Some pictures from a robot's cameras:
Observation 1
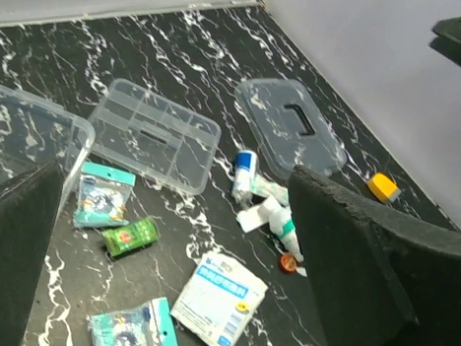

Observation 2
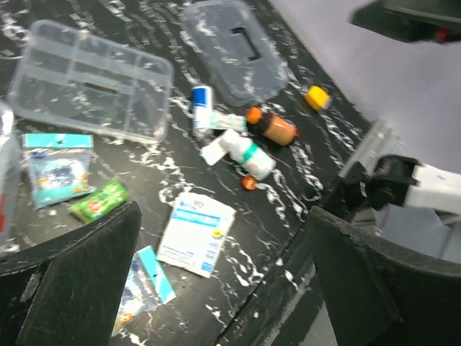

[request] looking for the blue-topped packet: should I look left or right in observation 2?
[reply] left
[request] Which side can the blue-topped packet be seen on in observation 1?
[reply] left
